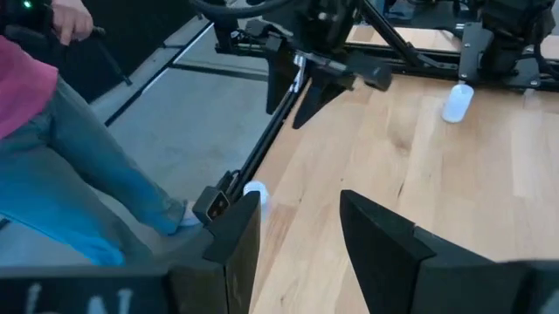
* **pixel (441, 218) depth value (metres):** 0.39
* **distance from pixel (390, 106) to pixel (173, 174) (metres):** 1.43
* **camera range to pixel (158, 163) (metres):** 1.76
* **pixel (146, 238) depth from viewpoint (metres):** 1.39
* **distance pixel (158, 163) to pixel (294, 278) (metres):** 1.59
